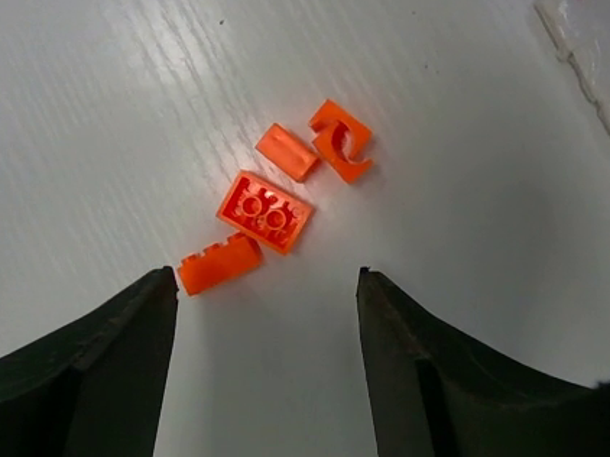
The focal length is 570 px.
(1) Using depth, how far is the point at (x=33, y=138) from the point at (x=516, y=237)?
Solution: Looks like 15.3 cm.
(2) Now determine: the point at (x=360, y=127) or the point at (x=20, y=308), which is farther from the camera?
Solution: The point at (x=20, y=308), it's more distant.
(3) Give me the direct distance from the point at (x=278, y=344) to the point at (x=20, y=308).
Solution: The distance is about 8.5 cm.
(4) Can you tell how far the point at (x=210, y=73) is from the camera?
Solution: Depth: 17.3 cm.
